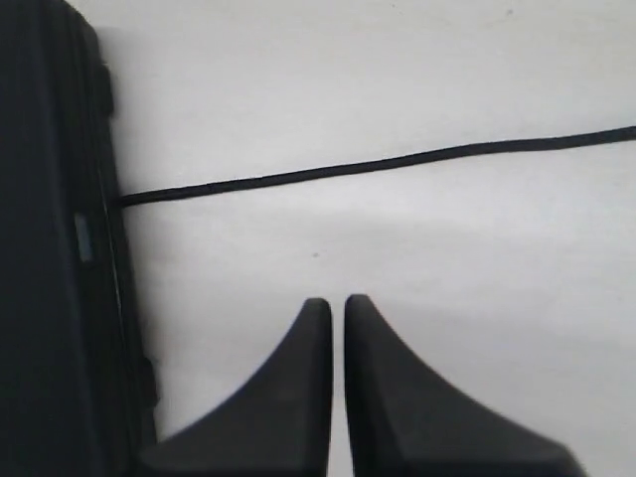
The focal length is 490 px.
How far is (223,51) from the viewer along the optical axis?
304 millimetres

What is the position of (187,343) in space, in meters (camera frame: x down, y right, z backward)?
(0.075, -0.078, -0.296)

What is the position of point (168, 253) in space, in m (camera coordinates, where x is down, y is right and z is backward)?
(0.021, -0.091, -0.300)

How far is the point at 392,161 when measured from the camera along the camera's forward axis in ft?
0.941

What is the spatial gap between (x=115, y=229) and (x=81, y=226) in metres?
0.031

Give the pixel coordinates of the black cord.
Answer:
(397, 162)

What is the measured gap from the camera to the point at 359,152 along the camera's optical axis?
0.290 meters

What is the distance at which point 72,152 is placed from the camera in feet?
0.836

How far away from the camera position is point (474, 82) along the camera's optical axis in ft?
0.935

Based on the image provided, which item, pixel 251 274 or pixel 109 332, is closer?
pixel 109 332

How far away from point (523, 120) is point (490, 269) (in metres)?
0.087

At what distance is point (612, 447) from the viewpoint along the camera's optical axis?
0.266m

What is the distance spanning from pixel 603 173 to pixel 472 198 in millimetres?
71

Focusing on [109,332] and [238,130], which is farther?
[238,130]

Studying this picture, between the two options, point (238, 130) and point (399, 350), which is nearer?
point (399, 350)

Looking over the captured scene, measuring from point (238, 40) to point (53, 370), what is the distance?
0.689 ft

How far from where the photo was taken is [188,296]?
0.297 m

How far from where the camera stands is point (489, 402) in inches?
10.82
